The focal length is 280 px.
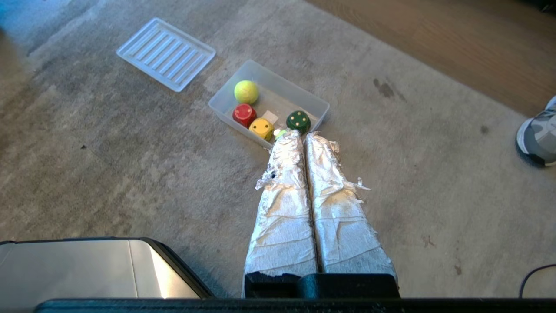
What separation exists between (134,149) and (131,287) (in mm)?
453

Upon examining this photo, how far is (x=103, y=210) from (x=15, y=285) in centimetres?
30.7

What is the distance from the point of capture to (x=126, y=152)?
764mm

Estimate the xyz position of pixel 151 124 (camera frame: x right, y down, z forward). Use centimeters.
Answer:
(-36.2, -10.0, 79.4)

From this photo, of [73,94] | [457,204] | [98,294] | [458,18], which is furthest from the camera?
[458,18]

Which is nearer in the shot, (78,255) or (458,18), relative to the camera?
(78,255)

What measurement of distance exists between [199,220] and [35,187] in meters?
0.458

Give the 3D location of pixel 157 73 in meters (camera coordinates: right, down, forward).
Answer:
(-0.373, -0.265, 0.856)

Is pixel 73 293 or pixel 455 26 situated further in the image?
pixel 455 26

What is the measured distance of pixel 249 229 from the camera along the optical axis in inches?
26.86

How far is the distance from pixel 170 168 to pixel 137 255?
0.348 m

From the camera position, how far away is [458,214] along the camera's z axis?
2.252 feet

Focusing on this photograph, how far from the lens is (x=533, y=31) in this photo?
35.34 inches

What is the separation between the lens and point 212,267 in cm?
65.4

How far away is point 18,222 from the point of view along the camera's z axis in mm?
704

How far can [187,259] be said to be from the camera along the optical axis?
66.1 cm

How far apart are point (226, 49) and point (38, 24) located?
0.671 meters

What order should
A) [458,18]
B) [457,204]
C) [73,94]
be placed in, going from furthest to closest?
[458,18], [73,94], [457,204]

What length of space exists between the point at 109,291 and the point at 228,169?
0.388m

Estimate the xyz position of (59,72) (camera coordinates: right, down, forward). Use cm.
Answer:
(-69.2, -27.4, 87.2)

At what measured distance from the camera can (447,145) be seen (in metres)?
0.751

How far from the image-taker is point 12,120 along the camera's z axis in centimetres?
81.2

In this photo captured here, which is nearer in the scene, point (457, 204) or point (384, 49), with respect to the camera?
point (457, 204)
